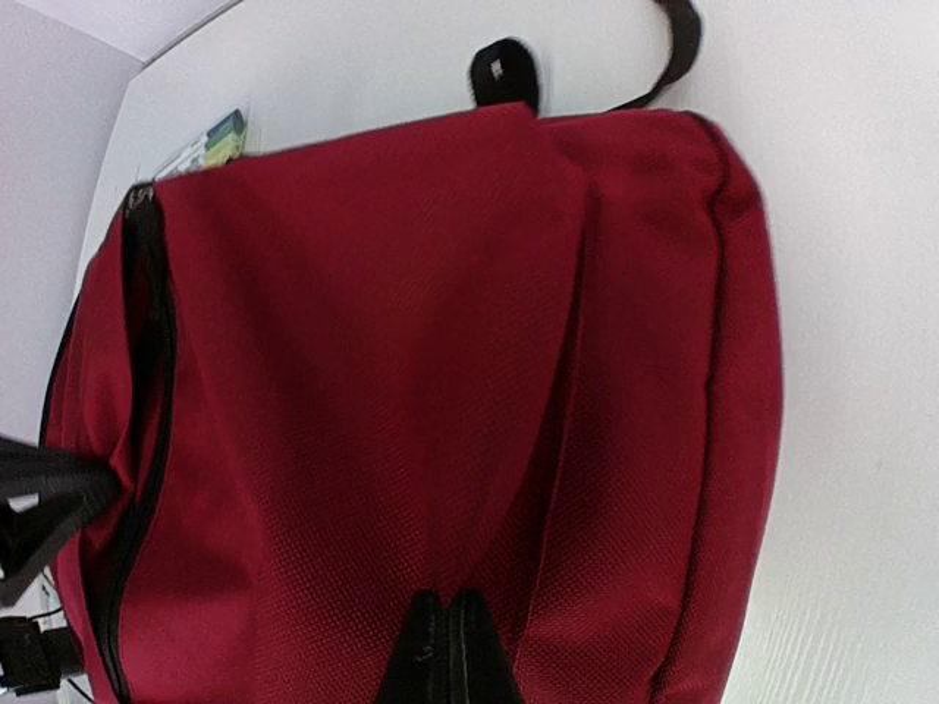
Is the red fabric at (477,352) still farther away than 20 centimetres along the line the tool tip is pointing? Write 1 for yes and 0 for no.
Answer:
0
